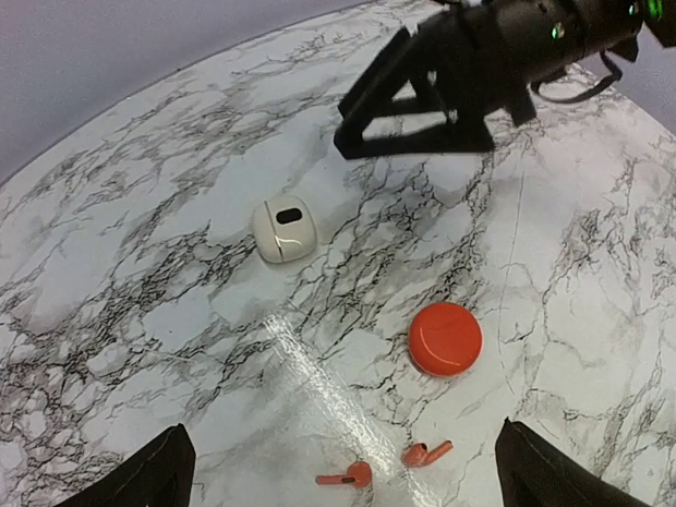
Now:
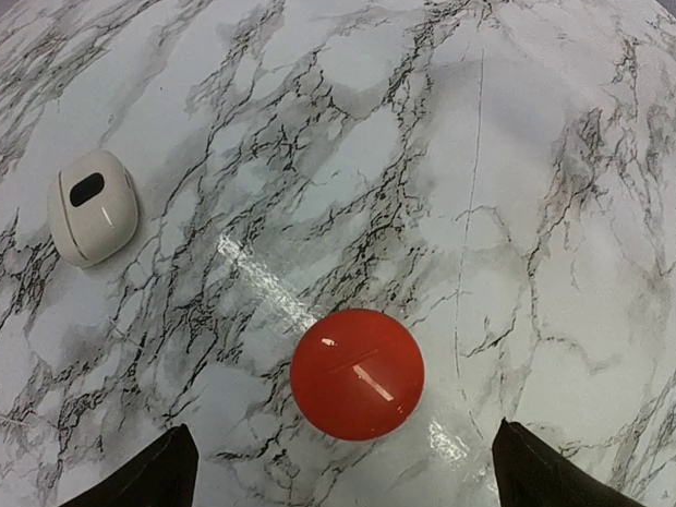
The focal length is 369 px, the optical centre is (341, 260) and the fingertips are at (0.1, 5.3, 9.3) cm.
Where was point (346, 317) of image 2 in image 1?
[442, 305]
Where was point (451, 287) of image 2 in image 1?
[497, 303]
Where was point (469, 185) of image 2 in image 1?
[509, 250]
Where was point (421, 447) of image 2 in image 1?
[476, 393]
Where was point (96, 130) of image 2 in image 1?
[277, 183]
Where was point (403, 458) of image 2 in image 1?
[466, 399]
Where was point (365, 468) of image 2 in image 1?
[442, 402]
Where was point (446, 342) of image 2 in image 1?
[493, 333]
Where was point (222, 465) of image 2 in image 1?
[353, 392]
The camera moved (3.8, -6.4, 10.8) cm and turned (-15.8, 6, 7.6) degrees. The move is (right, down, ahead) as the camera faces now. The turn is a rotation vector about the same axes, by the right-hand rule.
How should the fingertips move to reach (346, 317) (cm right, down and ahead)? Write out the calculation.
Same point in image 1: (442, 305)
Lens distortion: small
With the camera's turn undone = (442, 305) rotated by (15.8, -6, -7.6) degrees = (400, 192)
Disparity in y = 192 - 317 = -125 px
Pixels from centre = 192 - 260 = -68 px
Depth = (focal length * move down - pixels from centre * move ahead) / disparity = (369 * (-6.4) - (-68) * 10.8) / (-125) = (-2361.6 - (-734.4)) / (-125) = -1627.2 / (-125) = 13.0 cm
Right of the camera = (x - centre x) * depth / focal length = (346 - 341) * 13.0 / 369 = 0.2 cm
Down from the camera = (y - centre y) * depth / focal length = (317 - 260) * 13.0 / 369 = 2.0 cm
Offset = (right, down, depth) - fingertips = (0.2, 2.0, 13.0) - (0.1, 5.3, 9.3) = (0.1, -3.3, 3.7) cm
Between the fingers? no
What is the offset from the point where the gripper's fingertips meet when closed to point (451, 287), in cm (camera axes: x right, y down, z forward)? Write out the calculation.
Same point in image 1: (497, 303)
Lens distortion: small
With the camera's turn undone = (497, 303) rotated by (15.8, -6, -7.6) degrees = (452, 183)
Disparity in y = 183 - 287 = -104 px
Pixels from centre = 183 - 260 = -77 px
Depth = (focal length * move down - pixels from centre * move ahead) / disparity = (369 * (-6.4) - (-77) * 10.8) / (-104) = (-2361.6 - (-831.6)) / (-104) = -1530 / (-104) = 14.7 cm
Right of the camera = (x - centre x) * depth / focal length = (451 - 341) * 14.7 / 369 = 4.4 cm
Down from the camera = (y - centre y) * depth / focal length = (287 - 260) * 14.7 / 369 = 1.1 cm
Offset = (right, down, depth) - fingertips = (4.4, 1.1, 14.7) - (0.1, 5.3, 9.3) = (4.3, -4.2, 5.4) cm
Between the fingers? no
